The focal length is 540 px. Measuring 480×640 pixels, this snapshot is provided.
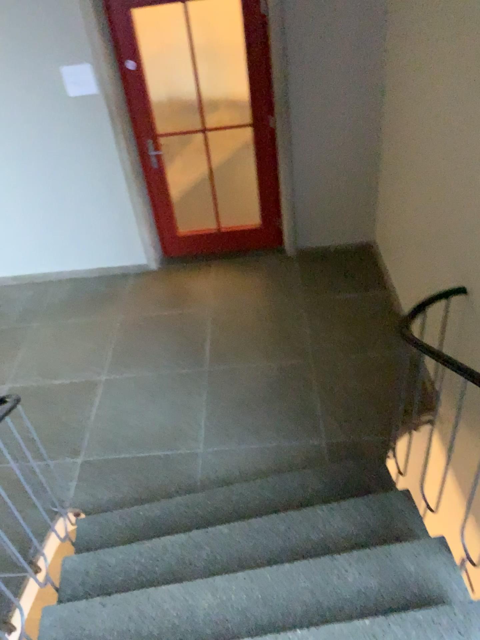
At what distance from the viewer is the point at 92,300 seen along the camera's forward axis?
4.48 m

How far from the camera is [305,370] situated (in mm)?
3564

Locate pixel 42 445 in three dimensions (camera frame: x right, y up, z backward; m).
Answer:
(-1.21, -0.81, -3.29)

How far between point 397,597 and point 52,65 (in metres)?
3.75

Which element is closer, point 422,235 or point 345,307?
point 422,235

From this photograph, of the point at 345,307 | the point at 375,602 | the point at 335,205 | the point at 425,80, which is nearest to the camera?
the point at 375,602

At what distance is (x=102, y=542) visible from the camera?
256 centimetres

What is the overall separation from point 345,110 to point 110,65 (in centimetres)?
172

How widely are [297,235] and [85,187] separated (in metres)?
1.77

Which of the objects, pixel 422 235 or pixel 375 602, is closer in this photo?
pixel 375 602

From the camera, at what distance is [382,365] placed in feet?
11.5

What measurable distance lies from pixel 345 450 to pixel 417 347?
0.85 meters

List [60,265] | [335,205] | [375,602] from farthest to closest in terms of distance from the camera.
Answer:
[60,265]
[335,205]
[375,602]

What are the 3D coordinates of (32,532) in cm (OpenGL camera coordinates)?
(-110, -117, -285)

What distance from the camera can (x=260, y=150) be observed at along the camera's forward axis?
4.22 metres

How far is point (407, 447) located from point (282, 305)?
137 centimetres

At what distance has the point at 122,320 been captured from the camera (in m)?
4.22

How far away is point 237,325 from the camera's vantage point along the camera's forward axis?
4.02 metres

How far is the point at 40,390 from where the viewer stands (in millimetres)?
3674

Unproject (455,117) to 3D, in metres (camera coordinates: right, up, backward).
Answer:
(1.02, 0.92, -2.52)

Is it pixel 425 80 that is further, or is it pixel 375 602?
pixel 425 80

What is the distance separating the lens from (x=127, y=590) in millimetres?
2264

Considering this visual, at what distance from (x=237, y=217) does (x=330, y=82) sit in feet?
4.56
